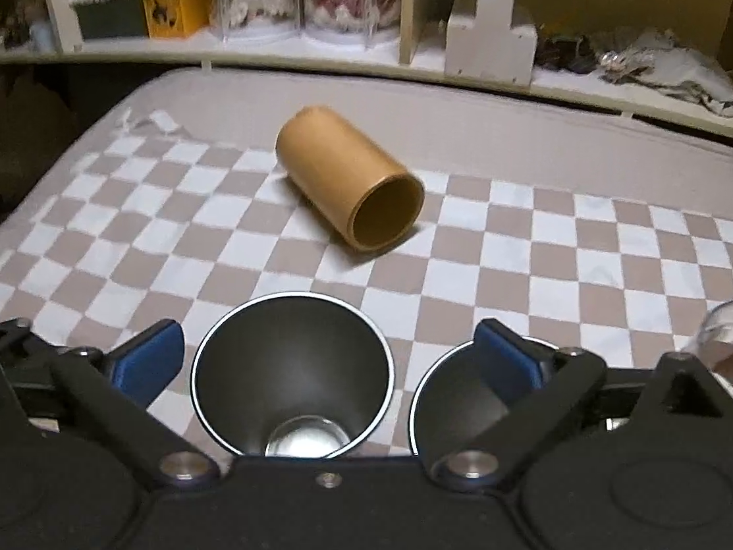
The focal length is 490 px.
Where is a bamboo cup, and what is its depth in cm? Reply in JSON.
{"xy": [351, 188], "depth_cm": 34.7}
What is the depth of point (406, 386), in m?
0.290
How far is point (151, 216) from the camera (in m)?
0.419
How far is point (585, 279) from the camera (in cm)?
34.3
